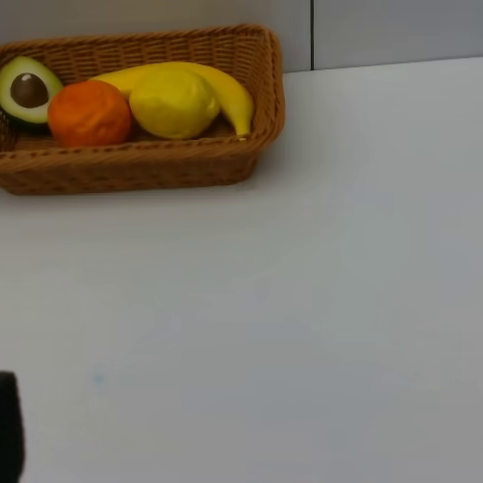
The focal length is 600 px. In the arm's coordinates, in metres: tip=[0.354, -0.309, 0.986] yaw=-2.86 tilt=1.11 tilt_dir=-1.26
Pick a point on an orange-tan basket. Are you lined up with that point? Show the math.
Orange-tan basket: at (127, 172)
Spot straight below the gripper: below the picture
Gap right in the picture ≈ -0.118 m
Gap up in the picture ≈ 0.339 m
Picture right, in the arm's axes = (cos(yaw), sin(yaw)) = (cos(-2.86), sin(-2.86)) = (-0.961, -0.278)
Picture up, in the arm's axes = (-sin(yaw), cos(yaw)) = (0.278, -0.961)
Move = gap right × picture right + gap up × picture up = -0.118 × (-0.961, -0.278) + 0.339 × (0.278, -0.961) = (0.208, -0.293) m
Goal = tip + move = (0.354, -0.309) + (0.208, -0.293) = (0.562, -0.602) m
Distance to move = √(0.208² + (-0.293)²) = 0.359 m
Lined up (within 0.02 m)? 0.359 ≥ 0.02, so no
